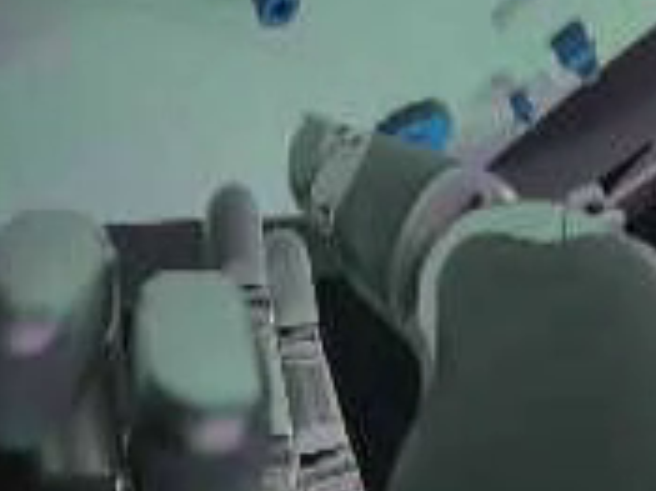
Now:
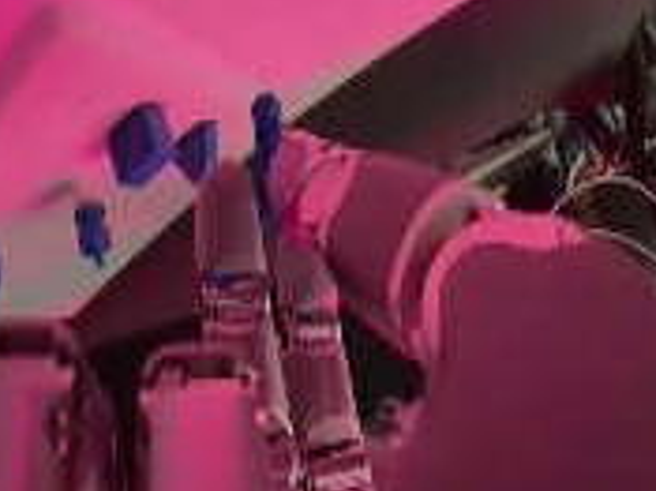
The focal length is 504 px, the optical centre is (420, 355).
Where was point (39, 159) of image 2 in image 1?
[513, 48]
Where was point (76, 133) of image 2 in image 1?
[539, 33]
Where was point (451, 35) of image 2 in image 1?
out of view
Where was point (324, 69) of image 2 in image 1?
[653, 14]
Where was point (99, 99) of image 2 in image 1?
[565, 11]
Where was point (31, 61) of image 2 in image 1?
out of view
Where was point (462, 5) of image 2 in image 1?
out of view
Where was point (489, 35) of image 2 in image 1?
out of view
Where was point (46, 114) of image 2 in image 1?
[536, 14]
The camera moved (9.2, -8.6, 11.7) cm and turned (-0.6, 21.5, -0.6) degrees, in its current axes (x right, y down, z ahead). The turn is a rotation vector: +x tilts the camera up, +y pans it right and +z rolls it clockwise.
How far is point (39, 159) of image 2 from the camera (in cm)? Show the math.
In image 1: (513, 48)
Lens distortion: too large to triangulate
Estimated depth ~ 14.7 cm
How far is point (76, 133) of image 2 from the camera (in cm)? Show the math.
In image 1: (539, 33)
Lens distortion: too large to triangulate
Estimated depth ~ 15.0 cm
